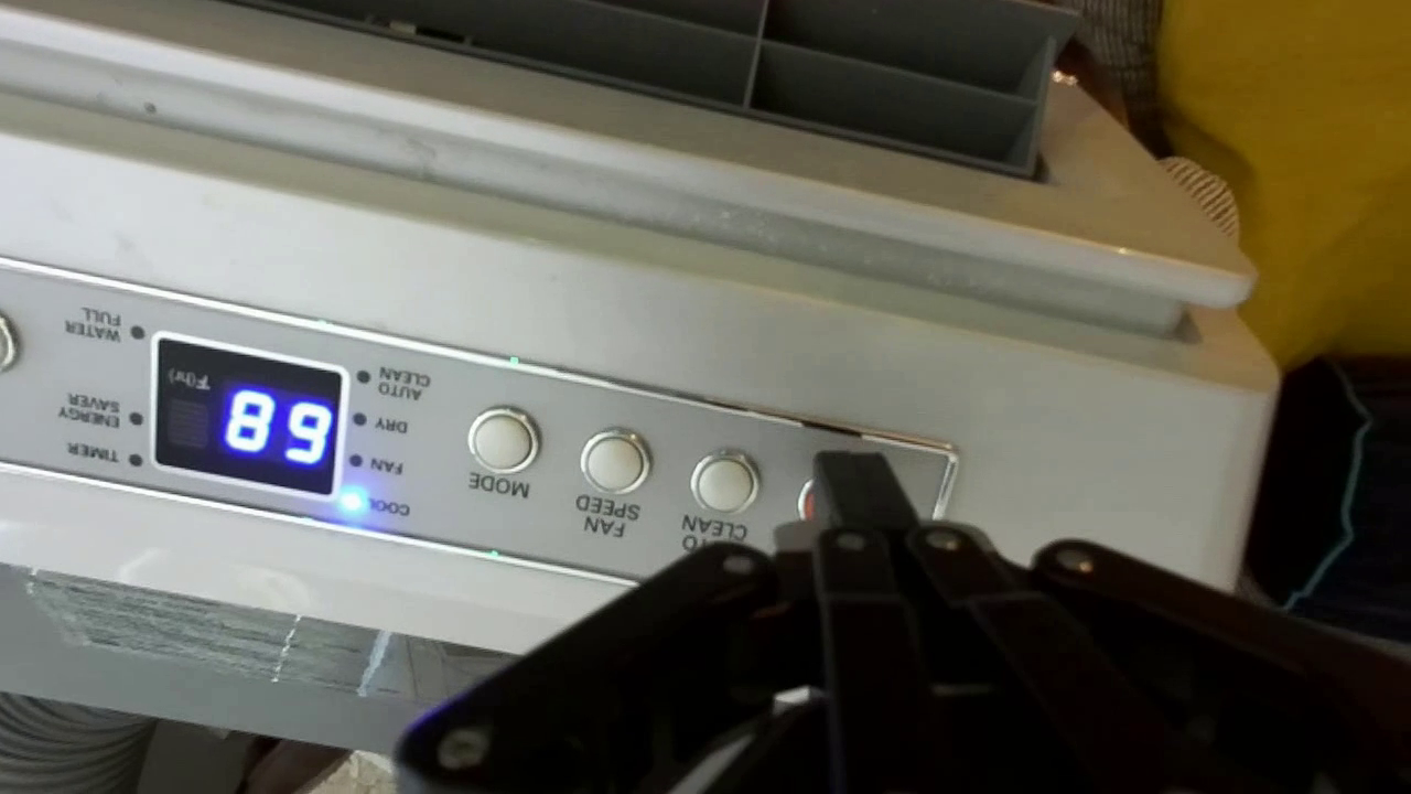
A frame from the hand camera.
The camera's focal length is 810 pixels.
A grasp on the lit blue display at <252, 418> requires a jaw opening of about 0.04 meters.
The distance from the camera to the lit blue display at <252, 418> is 0.18 meters.
